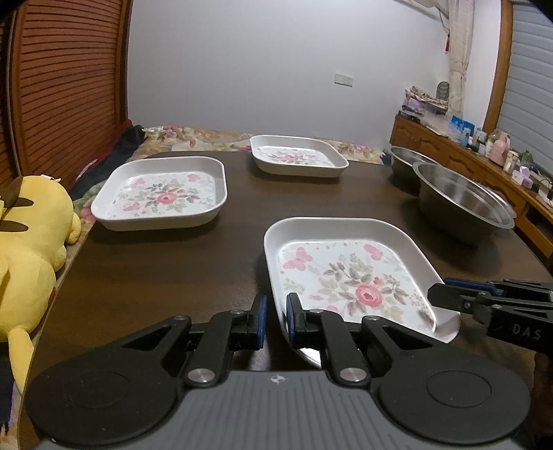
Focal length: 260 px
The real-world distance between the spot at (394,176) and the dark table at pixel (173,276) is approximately 0.414 metres.
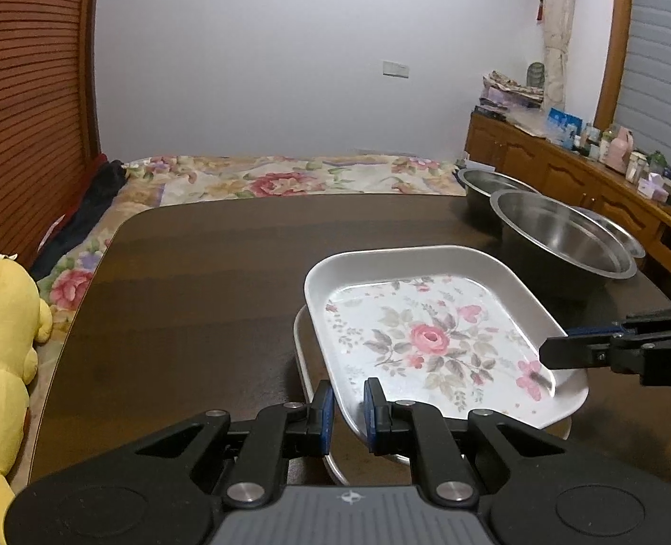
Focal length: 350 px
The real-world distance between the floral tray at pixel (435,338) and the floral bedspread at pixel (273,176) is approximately 1.154 metres.
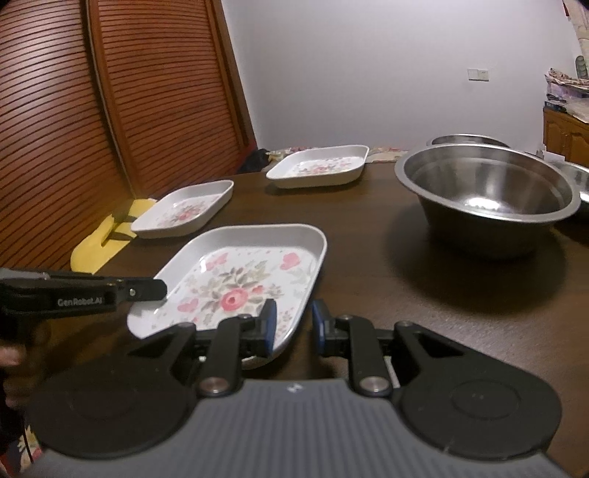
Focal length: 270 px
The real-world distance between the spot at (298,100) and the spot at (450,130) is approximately 1.269 metres.
